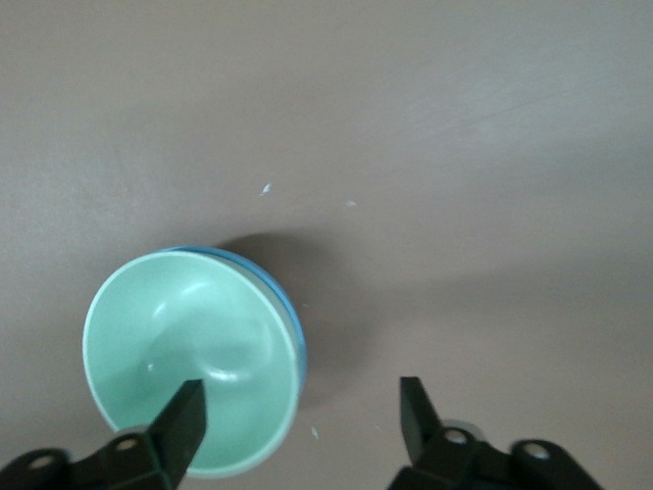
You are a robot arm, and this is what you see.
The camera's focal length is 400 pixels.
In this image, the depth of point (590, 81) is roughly 251 mm.
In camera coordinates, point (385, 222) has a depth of 275 mm.
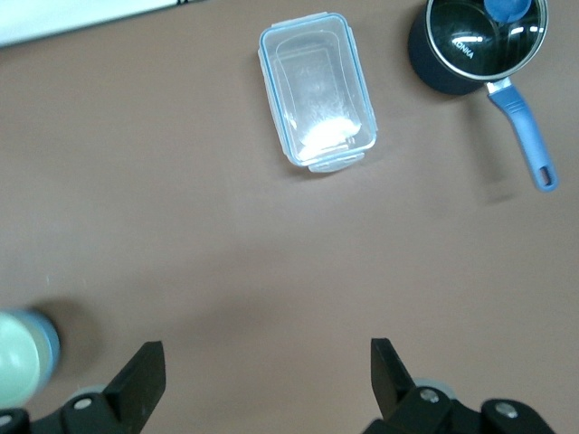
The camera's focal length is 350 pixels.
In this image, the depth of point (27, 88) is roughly 547 mm.
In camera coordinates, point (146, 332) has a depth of 571 mm.
